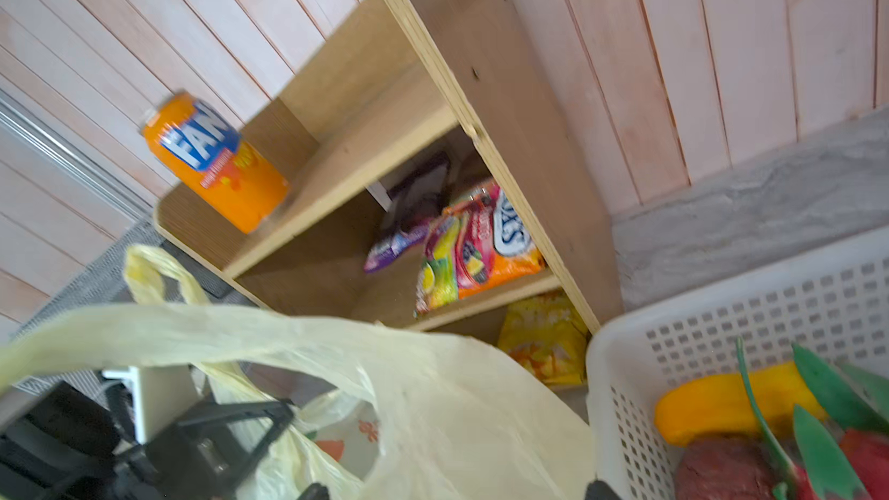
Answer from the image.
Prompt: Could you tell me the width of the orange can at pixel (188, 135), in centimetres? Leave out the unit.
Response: 6.2

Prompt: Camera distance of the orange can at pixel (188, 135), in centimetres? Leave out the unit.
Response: 29.9

